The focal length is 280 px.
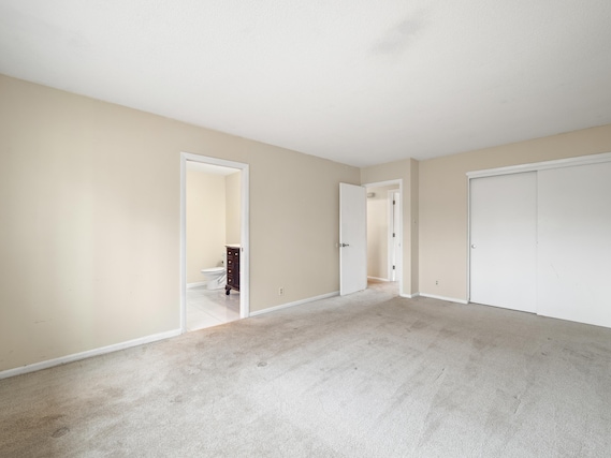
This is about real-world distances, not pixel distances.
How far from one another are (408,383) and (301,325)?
1.57 metres

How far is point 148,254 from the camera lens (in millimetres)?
2982

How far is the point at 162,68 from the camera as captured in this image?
2180 mm

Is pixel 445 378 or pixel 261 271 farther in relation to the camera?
pixel 261 271

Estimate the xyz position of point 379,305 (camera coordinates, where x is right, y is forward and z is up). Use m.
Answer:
(1.17, 4.42, -1.20)

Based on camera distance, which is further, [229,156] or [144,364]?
[229,156]

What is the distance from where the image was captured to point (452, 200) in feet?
15.2

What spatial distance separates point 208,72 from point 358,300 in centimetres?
384

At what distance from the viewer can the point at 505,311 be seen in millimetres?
4057

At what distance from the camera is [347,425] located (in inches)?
67.7

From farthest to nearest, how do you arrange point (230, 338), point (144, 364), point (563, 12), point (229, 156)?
point (229, 156)
point (230, 338)
point (144, 364)
point (563, 12)

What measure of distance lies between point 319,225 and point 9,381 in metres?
3.88

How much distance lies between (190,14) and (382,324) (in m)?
3.48

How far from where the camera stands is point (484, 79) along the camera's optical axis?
2.32m

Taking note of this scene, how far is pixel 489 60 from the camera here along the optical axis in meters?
2.06

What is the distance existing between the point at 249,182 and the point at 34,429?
296cm

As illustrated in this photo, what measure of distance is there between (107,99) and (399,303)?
456 cm

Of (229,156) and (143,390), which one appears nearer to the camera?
(143,390)

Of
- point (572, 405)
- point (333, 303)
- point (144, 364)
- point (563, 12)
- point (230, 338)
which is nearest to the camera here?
point (563, 12)

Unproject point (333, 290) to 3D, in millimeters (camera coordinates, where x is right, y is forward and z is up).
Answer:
(505, 5083, -1106)

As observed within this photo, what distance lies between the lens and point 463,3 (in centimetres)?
154

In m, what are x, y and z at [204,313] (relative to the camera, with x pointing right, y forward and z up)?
(-1.42, 3.97, -1.20)

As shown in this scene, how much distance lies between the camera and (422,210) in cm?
501
